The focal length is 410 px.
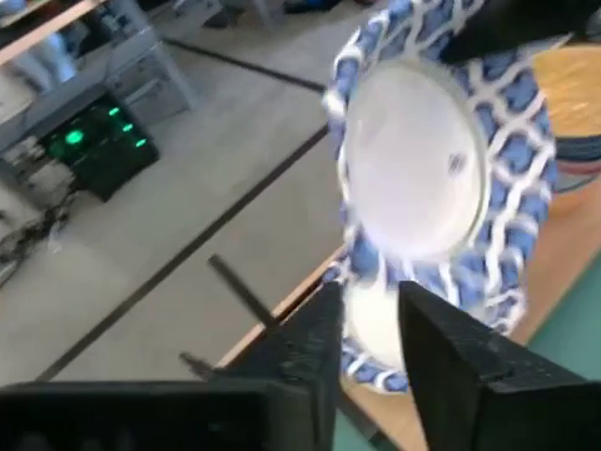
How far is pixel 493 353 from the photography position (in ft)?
0.21

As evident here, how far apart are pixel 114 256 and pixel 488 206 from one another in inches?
89.20

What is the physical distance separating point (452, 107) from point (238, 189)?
6.544 feet

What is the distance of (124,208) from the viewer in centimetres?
250.6

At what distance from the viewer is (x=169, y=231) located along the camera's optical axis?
220.6 cm

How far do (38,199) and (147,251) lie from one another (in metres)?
1.09

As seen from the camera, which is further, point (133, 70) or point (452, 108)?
point (133, 70)

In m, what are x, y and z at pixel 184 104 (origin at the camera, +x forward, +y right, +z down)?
(3.080, -0.849, -0.896)

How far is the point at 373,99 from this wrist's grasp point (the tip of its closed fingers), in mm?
164

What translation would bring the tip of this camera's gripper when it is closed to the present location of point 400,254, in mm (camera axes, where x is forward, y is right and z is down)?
(136, 42, -2)

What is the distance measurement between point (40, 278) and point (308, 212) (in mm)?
1599

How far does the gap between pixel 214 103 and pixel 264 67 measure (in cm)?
48.0

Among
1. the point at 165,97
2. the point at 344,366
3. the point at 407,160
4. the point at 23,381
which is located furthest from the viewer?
the point at 165,97

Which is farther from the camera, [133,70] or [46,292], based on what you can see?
[133,70]

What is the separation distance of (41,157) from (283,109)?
1.51 metres

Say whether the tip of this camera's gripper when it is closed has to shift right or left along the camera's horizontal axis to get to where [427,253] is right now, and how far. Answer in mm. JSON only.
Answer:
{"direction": "right", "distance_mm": 65}

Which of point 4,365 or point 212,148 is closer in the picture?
point 4,365

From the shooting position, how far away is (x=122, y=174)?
265.6 cm

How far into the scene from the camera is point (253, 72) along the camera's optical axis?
10.138 feet

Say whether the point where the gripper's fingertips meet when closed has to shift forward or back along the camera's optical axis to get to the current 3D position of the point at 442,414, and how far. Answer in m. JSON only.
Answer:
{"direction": "back", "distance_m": 0.037}

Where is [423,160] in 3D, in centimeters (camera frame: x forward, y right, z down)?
(26.8, 8.4, -4.4)

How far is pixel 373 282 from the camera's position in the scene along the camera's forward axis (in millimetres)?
214

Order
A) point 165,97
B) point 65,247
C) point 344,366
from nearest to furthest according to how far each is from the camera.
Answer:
1. point 344,366
2. point 65,247
3. point 165,97

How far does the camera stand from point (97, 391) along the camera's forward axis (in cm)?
3.7

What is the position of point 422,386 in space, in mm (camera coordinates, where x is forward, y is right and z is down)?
(81, 25, 33)

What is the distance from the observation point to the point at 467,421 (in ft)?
0.20

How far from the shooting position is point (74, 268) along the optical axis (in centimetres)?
231.0
